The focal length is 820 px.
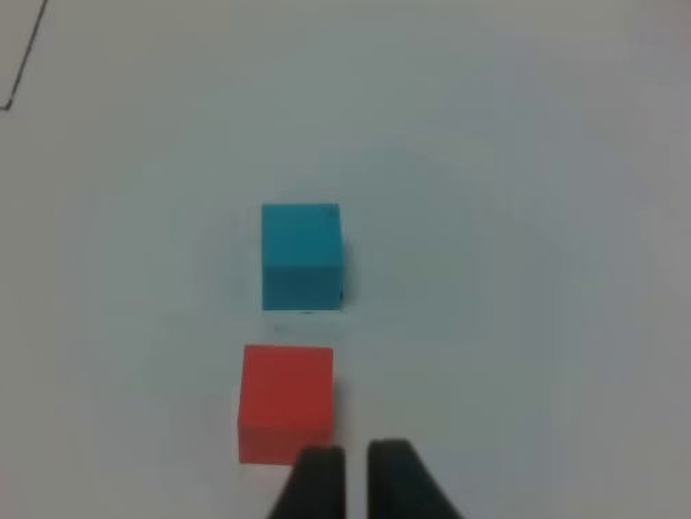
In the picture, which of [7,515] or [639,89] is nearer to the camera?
[7,515]

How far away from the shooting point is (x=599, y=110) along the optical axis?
0.571 meters

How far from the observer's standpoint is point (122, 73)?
21.86 inches

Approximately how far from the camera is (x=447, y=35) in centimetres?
61.4

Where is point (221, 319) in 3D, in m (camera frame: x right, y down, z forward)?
(-0.066, 0.032, 0.433)

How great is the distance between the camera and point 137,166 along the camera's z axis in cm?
50.1

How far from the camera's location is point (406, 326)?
0.442 metres

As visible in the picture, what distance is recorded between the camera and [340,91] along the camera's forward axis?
0.563m

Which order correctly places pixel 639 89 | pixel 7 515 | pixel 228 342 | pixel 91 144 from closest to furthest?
1. pixel 7 515
2. pixel 228 342
3. pixel 91 144
4. pixel 639 89

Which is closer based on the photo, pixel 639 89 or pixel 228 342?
pixel 228 342

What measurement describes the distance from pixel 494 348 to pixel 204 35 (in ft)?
1.024

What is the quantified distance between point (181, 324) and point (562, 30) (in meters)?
0.376

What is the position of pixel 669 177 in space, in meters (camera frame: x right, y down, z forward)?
(0.203, -0.051, 0.532)

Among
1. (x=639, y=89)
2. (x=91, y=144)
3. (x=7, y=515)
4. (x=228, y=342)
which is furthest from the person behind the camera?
(x=639, y=89)

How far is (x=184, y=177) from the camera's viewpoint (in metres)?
0.498

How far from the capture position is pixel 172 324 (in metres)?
0.429

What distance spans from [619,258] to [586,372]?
0.282 ft

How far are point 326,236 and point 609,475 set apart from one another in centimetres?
17.7

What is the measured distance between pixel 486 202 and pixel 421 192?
0.039m

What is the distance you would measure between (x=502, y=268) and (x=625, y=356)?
81 millimetres

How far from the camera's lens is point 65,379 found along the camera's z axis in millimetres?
402

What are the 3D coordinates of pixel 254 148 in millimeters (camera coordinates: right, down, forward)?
(-57, -70, 520)

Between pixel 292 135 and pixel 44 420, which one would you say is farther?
pixel 292 135
